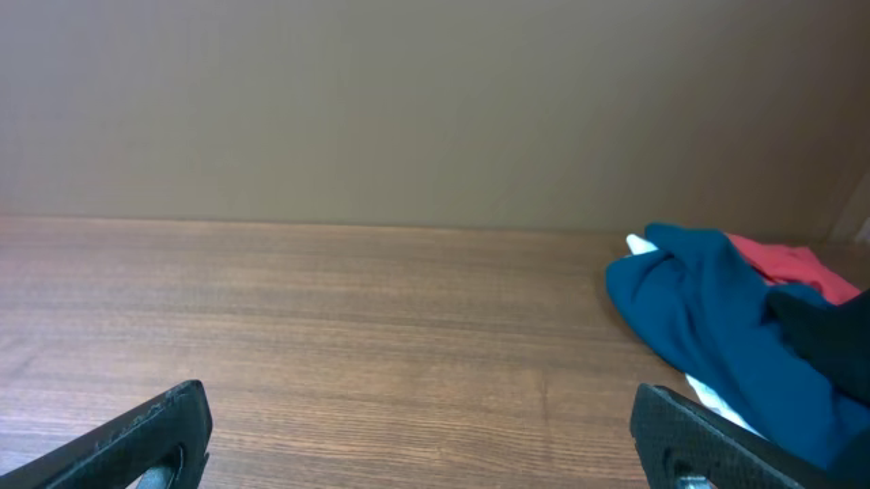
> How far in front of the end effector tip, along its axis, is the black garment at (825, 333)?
202 mm
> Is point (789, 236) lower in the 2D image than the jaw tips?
no
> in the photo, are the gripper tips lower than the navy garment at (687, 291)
yes
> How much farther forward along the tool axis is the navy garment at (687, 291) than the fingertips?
276 mm
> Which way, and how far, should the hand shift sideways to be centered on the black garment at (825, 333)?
297 mm to the right
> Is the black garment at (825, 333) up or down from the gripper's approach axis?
down
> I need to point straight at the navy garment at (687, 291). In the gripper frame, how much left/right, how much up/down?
232 mm to the right / 135 mm down
